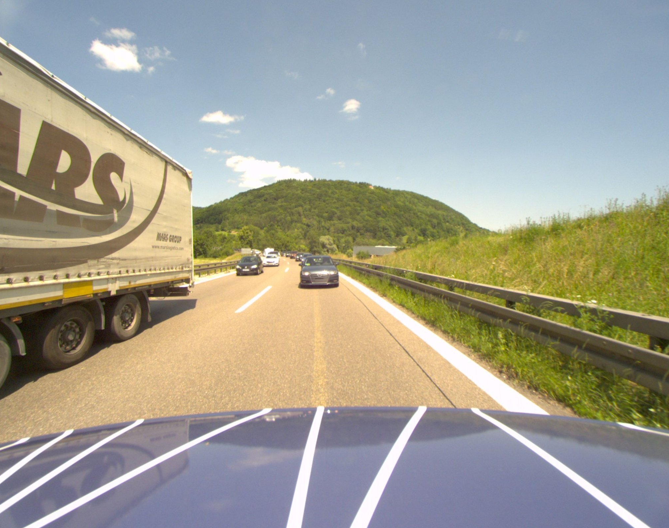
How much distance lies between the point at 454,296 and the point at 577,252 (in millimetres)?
4704

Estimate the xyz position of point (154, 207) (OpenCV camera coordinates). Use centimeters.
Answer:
(-398, -125, 644)

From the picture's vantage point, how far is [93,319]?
4770 millimetres

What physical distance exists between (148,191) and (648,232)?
11872mm

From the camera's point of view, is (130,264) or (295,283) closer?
(130,264)

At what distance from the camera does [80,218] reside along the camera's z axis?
168 inches

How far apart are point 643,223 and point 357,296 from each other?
26.6ft

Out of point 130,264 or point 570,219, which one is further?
point 570,219

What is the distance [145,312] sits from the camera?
6.16 meters

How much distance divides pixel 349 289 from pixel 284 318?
5592 mm

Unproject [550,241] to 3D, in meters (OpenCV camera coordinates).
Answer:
(7.60, -0.80, 10.98)

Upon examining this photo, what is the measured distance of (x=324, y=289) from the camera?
13.1 metres

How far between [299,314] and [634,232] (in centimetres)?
840

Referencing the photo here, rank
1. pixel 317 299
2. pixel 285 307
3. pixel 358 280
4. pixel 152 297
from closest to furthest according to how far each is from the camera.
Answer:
pixel 152 297
pixel 285 307
pixel 317 299
pixel 358 280

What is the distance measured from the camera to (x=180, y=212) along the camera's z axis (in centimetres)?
764

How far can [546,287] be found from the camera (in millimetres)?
6457

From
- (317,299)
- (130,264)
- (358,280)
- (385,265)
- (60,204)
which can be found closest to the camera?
(60,204)

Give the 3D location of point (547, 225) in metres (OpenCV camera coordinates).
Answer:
(8.92, -1.63, 13.04)

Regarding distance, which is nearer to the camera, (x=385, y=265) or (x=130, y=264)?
(x=130, y=264)

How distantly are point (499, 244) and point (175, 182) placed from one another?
12807mm

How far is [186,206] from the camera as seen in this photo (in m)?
7.97

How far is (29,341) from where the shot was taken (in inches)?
143

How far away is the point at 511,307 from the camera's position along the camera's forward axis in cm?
457
